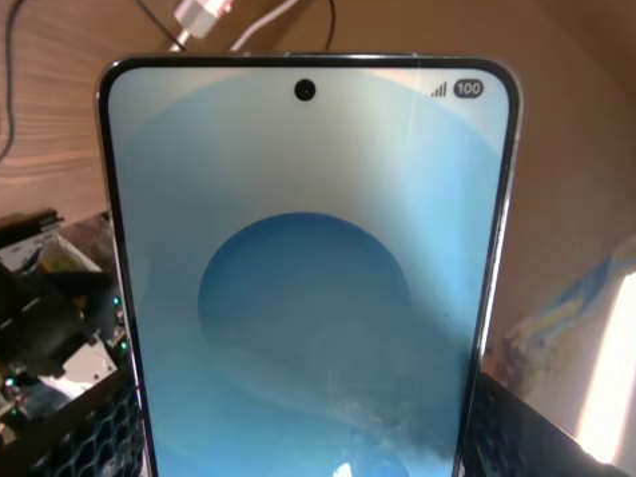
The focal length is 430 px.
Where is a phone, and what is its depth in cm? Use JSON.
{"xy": [309, 171], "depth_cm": 7.7}
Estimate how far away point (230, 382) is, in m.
0.091
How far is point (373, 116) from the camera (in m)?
0.074
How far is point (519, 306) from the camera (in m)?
0.939
